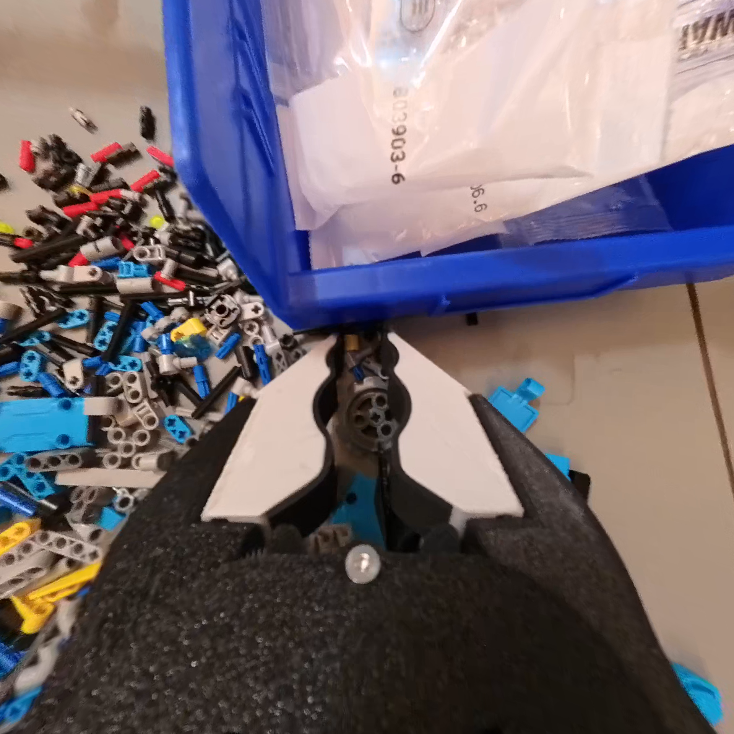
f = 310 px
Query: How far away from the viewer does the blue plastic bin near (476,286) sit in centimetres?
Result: 11.6 centimeters
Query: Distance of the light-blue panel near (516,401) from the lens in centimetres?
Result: 15.5 centimeters
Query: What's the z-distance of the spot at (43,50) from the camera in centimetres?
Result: 17.3 centimeters
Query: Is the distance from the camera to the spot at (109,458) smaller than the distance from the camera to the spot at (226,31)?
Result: no
